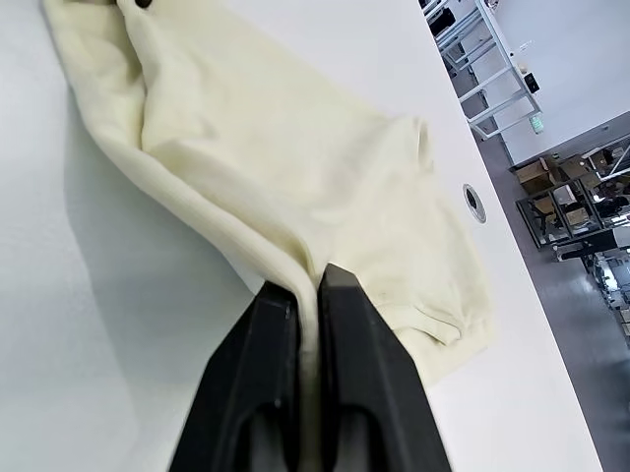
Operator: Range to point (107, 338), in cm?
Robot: 10.9 centimetres
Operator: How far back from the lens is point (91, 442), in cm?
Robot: 9.7 centimetres
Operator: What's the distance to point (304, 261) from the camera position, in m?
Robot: 0.083 metres
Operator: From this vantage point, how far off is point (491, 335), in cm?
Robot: 28.4 centimetres
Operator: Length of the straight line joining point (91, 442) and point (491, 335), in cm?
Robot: 30.6 centimetres
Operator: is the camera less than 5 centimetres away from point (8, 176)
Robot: No
